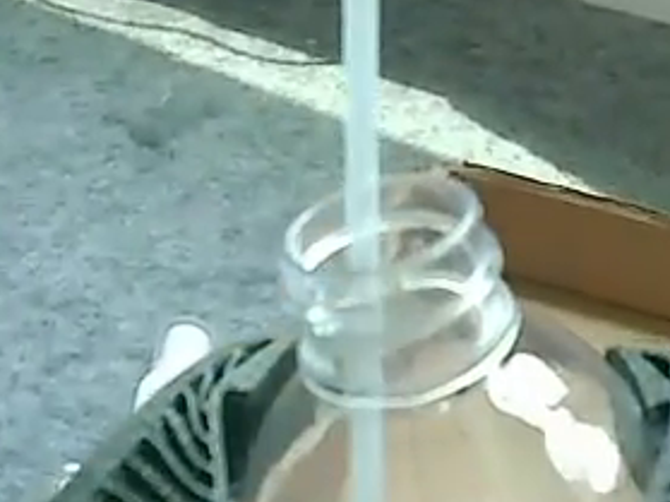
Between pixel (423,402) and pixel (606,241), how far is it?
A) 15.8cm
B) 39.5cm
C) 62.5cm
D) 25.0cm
D
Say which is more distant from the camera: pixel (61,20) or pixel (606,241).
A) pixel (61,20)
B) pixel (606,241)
A
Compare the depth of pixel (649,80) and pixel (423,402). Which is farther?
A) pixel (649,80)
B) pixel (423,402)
A
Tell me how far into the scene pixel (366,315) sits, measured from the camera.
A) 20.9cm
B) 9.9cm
B
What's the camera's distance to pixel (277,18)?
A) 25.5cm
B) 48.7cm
B
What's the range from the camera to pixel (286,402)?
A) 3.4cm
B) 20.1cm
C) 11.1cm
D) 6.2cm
C
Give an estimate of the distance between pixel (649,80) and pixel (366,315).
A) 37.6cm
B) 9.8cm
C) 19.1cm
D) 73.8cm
A
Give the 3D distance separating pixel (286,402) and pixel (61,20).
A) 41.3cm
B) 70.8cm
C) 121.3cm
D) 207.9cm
A
